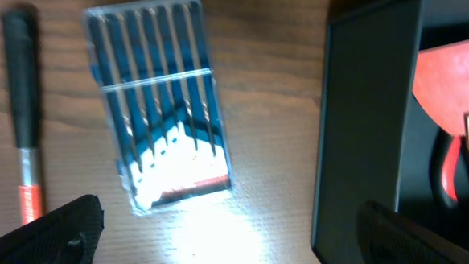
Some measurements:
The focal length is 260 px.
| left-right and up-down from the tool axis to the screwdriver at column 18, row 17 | left: 0.123 m, up: 0.060 m |
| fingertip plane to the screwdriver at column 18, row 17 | 0.090 m |
